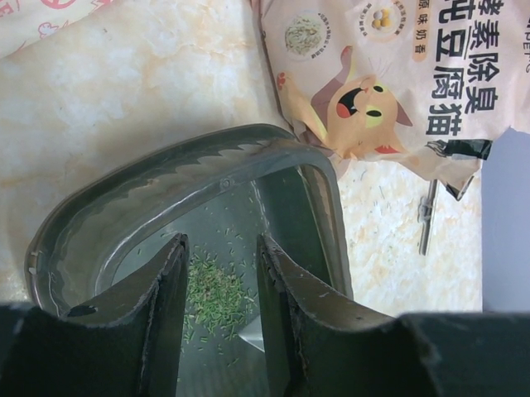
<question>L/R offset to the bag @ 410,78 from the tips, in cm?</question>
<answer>16.3 cm right</answer>
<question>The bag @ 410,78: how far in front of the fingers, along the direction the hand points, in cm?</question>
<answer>19.8 cm</answer>
